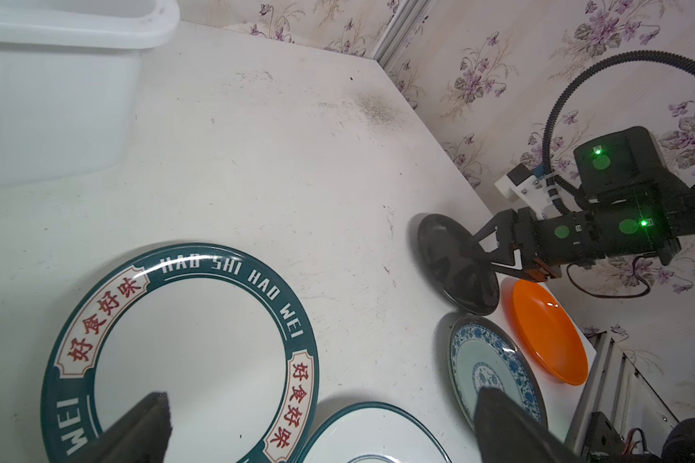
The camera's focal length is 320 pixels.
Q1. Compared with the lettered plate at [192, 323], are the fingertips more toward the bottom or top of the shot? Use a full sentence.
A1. The fingertips are closer to the bottom edge than the lettered plate at [192, 323].

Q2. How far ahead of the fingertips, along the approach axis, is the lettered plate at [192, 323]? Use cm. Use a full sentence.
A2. The approach-axis offset between the TCP and the lettered plate at [192, 323] is 12.5 centimeters.

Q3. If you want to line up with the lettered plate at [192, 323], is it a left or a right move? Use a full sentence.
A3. For alignment with the lettered plate at [192, 323], the direction of travel is left.

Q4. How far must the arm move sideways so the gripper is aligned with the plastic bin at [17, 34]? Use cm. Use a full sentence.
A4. The off-center distance of the plastic bin at [17, 34] from the gripper centerline is 14.1 centimeters to the left.

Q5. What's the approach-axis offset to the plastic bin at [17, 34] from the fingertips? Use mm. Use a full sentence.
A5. Projected onto the approach axis, the distance from the fingertips to the plastic bin at [17, 34] comes to 103 millimeters.

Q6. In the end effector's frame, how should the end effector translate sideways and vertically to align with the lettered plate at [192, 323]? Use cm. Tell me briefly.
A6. Move 10.4 centimeters to the left and 8.5 centimeters down.

